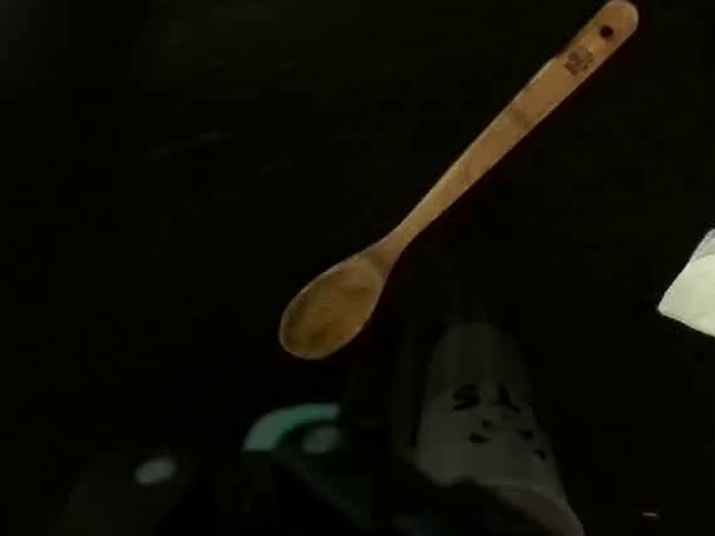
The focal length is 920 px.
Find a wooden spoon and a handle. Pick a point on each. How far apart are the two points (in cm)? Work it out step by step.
Wooden spoon: pixel (324, 316), depth ~ 60.0 cm
Handle: pixel (614, 23), depth ~ 51.0 cm
Offset across the image ~ 24.3 cm
Depth offset = 60.0 - 51.0 = 9.0 cm
Straight-line distance = sqrt(offset across the image**2 + depth offset**2) = sqrt(24.3**2 + 9.0**2) = 25.9 cm
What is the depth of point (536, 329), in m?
0.610
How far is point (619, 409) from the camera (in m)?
0.643
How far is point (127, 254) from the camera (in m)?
0.574
